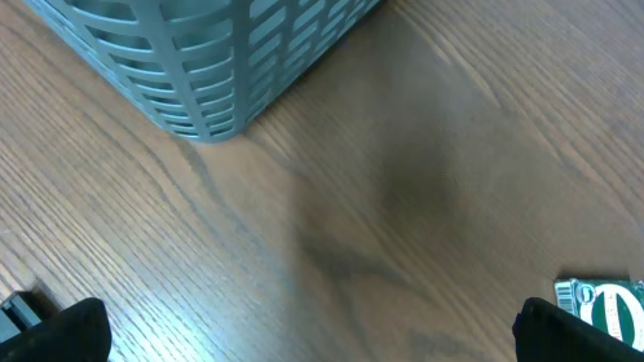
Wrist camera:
point (581, 176) distance from lens (millimeters)	388
depth of point (334, 63) (millimeters)	384
sensor-to-point (365, 4) distance (millimeters)	336
